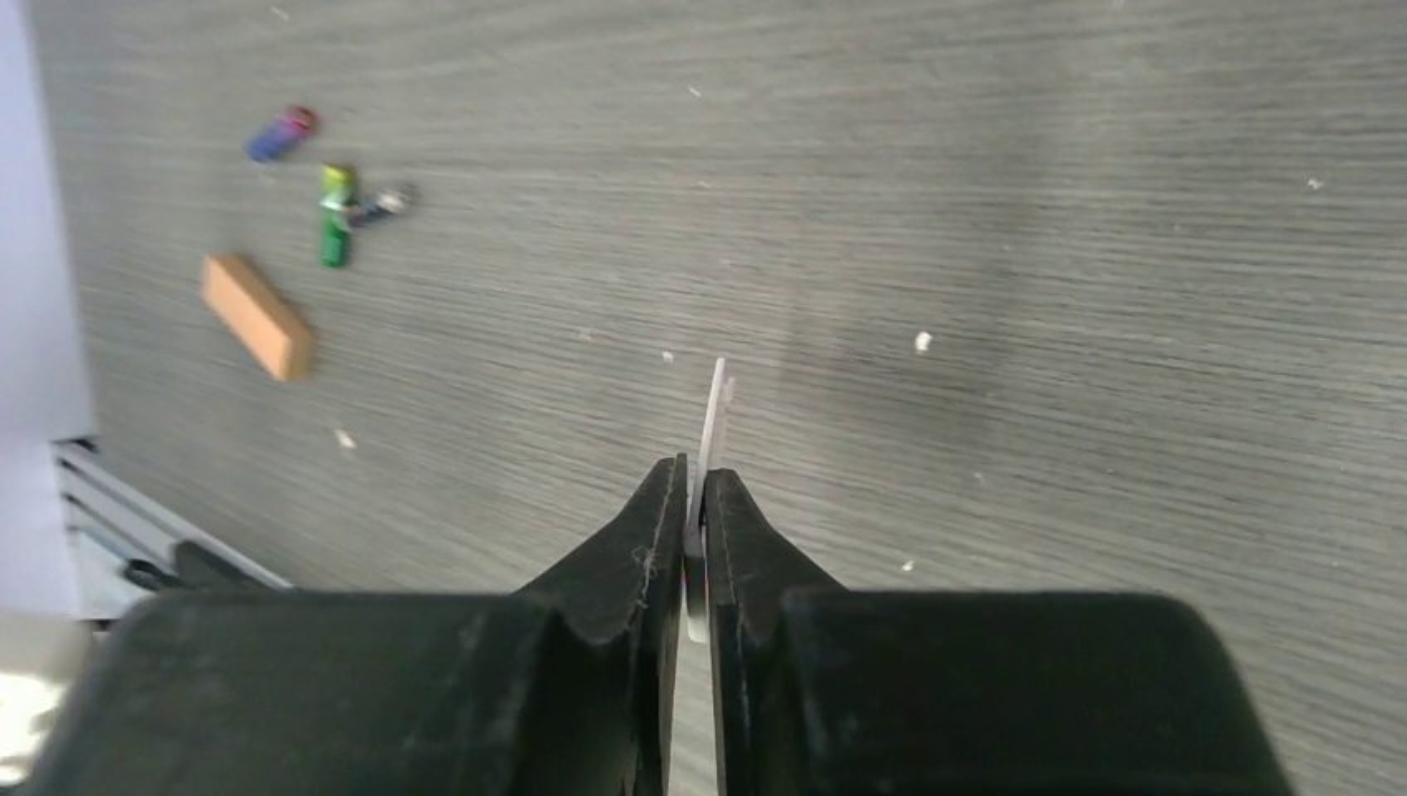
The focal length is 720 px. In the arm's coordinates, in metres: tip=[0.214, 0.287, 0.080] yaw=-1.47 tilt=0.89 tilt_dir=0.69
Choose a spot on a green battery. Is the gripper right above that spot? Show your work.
Green battery: at (339, 181)
Spot straight below the gripper: (829, 425)
Gap right in the image ≈ -0.213 m
Gap up in the image ≈ 0.079 m
Image right, in the arm's axes = (cos(yaw), sin(yaw)) = (cos(-1.47), sin(-1.47)) = (0.101, -0.995)
Image up, in the arm's axes = (-sin(yaw), cos(yaw)) = (0.995, 0.101)
Move = gap right × image right + gap up × image up = -0.213 × (0.101, -0.995) + 0.079 × (0.995, 0.101) = (0.057, 0.220) m
Goal = tip + move = (0.214, 0.287) + (0.057, 0.220) = (0.271, 0.507) m
Distance to move = √(0.057² + 0.220²) = 0.227 m
Lined up (within 0.02 m)? 0.227 ≥ 0.02, so no
